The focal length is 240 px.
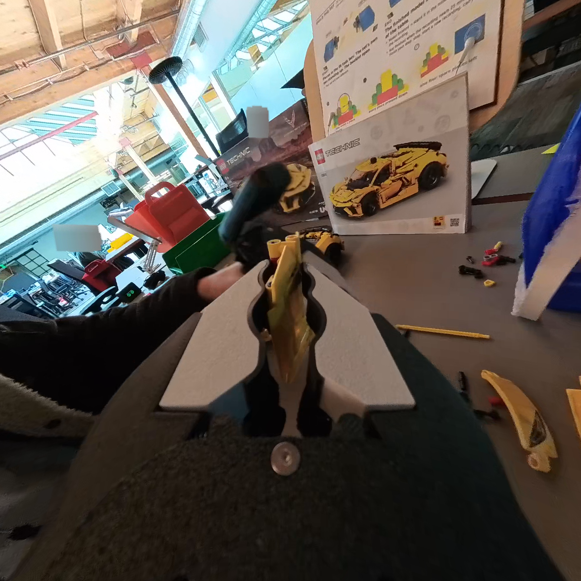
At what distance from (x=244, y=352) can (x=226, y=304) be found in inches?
1.11

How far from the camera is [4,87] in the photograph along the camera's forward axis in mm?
3406

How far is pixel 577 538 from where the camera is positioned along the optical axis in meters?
0.135

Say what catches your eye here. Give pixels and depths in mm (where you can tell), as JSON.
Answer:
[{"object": "yellow brick assembly", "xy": [287, 314], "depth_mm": 127}, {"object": "yellow car model", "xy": [323, 242]}]

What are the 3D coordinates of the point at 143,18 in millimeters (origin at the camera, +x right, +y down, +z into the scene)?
(-2480, -4590, 4106)

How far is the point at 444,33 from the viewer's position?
0.313 m

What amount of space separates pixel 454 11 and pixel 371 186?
0.705 ft

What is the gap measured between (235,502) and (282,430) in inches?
9.95

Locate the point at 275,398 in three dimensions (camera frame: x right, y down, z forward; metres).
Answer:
(-0.018, 0.134, 0.303)

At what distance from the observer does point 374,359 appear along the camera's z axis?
76 millimetres

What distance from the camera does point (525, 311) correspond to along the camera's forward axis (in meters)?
0.207

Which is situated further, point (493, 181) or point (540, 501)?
point (493, 181)

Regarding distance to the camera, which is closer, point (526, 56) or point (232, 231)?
point (232, 231)

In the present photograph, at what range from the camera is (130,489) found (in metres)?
0.045

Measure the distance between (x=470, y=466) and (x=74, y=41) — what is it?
626.1 cm

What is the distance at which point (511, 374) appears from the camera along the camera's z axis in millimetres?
206

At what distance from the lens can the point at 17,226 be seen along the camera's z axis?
4708 mm

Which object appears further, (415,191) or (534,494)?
(415,191)
